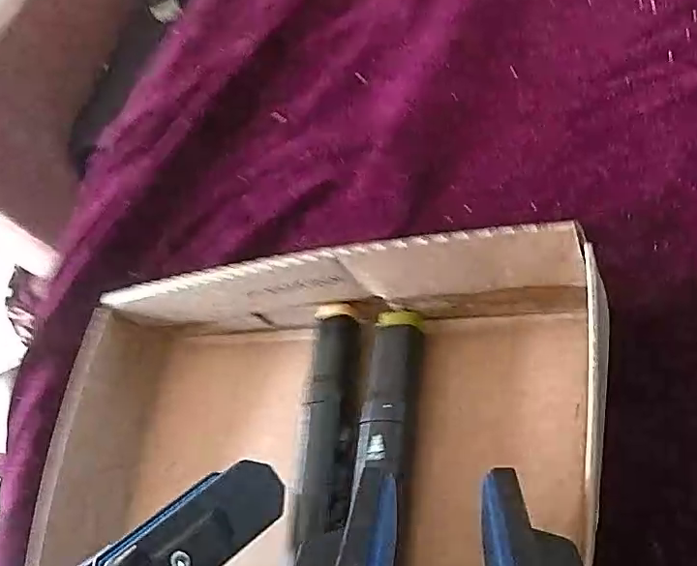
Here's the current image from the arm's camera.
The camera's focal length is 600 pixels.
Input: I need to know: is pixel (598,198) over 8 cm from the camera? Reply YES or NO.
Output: YES
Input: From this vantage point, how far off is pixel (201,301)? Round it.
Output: 22 cm
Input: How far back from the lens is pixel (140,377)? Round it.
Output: 25 cm
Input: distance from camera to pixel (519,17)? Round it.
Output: 24 cm
